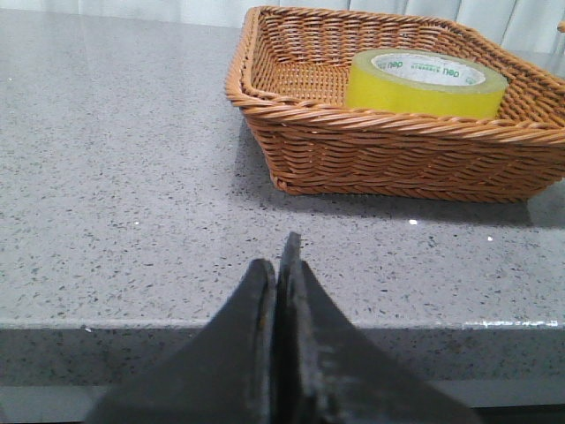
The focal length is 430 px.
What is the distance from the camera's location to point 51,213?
0.237 metres

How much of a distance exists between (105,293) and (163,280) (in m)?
0.025

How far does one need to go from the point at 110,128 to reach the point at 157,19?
437mm

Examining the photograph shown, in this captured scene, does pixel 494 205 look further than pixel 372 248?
Yes

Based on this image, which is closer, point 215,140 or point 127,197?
point 127,197

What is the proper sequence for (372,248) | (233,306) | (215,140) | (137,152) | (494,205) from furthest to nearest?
(215,140) > (137,152) > (494,205) > (372,248) > (233,306)

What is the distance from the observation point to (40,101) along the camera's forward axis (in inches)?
14.63

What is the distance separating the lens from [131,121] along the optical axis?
0.352m

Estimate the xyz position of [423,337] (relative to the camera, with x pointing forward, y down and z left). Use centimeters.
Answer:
(19.2, 6.4, -6.2)

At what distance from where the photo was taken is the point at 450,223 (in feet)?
0.858

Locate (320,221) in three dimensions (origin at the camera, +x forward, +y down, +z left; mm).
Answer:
(252, 17, -22)

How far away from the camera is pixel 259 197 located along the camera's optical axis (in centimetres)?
26.8

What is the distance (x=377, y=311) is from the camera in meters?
0.195

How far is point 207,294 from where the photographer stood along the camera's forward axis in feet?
0.640

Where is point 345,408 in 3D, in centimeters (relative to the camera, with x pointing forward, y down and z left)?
(5.2, 2.6, -0.7)

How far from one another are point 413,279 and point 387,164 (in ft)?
0.223

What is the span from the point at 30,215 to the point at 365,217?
186mm

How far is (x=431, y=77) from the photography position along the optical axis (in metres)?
0.356

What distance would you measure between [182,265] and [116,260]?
0.103ft

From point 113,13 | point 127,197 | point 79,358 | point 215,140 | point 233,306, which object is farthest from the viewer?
point 113,13

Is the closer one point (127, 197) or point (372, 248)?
point (372, 248)

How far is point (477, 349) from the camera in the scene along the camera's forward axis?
19.8cm

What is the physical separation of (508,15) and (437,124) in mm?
664
